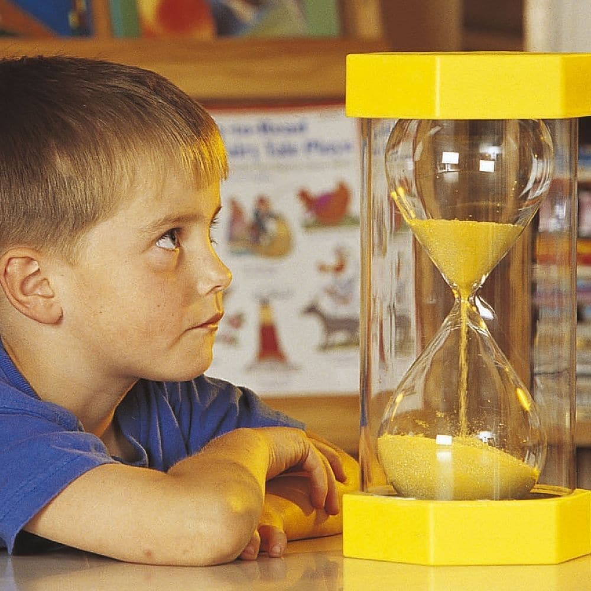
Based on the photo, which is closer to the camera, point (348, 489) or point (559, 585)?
point (559, 585)

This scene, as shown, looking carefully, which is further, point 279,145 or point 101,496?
point 279,145

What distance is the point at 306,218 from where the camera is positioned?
3.94 meters

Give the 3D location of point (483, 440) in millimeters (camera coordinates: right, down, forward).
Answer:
(121, 93, 1520)

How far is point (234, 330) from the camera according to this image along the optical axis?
156 inches

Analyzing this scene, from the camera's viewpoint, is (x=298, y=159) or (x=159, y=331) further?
(x=298, y=159)

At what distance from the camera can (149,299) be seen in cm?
168

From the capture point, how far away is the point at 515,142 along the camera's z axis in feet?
4.92

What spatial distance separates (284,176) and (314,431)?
44cm

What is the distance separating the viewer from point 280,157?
392 cm

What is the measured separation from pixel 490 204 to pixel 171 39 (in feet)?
7.56

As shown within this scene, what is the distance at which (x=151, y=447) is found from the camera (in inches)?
75.2

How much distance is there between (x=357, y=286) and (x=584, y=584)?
2615 millimetres

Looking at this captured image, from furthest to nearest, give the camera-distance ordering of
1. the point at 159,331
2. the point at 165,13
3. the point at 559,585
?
the point at 165,13 → the point at 159,331 → the point at 559,585

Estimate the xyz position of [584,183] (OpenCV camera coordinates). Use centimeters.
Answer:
(49, -19, 404)

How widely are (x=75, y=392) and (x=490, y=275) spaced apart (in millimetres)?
361

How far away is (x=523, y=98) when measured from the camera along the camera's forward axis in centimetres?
147

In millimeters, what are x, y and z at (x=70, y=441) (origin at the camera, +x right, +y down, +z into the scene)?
(-147, 95, 1545)

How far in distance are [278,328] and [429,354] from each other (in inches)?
95.0

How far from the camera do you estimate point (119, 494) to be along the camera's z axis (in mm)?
1469

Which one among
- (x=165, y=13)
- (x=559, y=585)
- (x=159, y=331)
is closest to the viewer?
(x=559, y=585)

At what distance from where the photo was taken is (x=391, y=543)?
4.90 feet

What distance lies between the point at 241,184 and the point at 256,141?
0.08m
